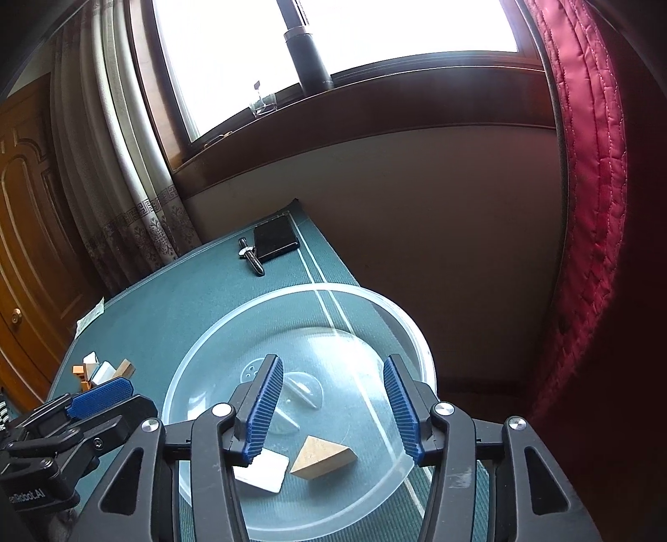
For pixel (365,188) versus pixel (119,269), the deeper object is pixel (119,269).
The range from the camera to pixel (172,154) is 65.0 cm.
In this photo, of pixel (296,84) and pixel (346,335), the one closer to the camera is pixel (346,335).
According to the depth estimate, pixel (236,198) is 64.7 cm from the camera.
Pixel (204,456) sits 5.3 cm from the camera.
